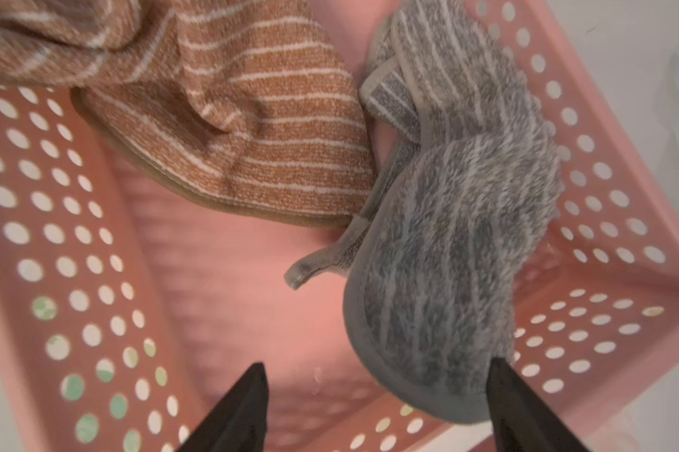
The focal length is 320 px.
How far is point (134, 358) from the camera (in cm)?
15.3
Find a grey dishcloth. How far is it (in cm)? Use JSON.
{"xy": [451, 211], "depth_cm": 14.7}
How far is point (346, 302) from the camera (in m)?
0.120
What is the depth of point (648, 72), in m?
0.257
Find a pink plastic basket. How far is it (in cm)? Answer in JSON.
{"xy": [58, 241], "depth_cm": 14.1}
